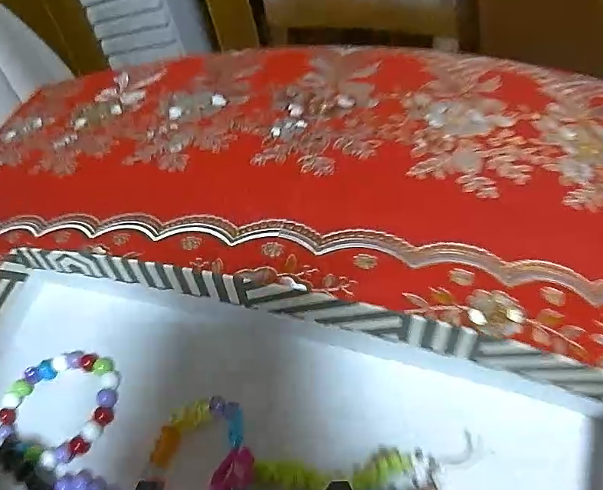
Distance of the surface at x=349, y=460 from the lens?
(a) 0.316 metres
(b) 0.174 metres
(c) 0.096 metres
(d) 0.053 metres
(b) 0.174 metres
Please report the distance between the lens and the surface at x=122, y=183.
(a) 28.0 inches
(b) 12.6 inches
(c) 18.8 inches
(b) 12.6 inches
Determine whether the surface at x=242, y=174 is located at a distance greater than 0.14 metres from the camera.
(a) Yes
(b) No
(a) Yes
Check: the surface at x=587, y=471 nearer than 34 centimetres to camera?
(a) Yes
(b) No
(a) Yes
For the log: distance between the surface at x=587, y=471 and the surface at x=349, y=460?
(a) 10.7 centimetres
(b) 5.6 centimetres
(a) 10.7 centimetres
